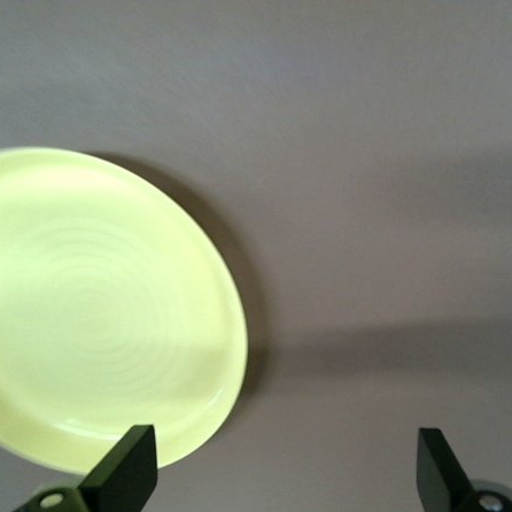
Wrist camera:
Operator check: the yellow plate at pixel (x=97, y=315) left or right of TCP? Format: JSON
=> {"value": "left"}
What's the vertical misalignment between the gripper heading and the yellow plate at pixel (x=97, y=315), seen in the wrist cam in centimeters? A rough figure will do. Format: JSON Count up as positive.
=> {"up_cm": 3}
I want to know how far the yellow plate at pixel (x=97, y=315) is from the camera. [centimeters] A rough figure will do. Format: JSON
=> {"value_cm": 25}
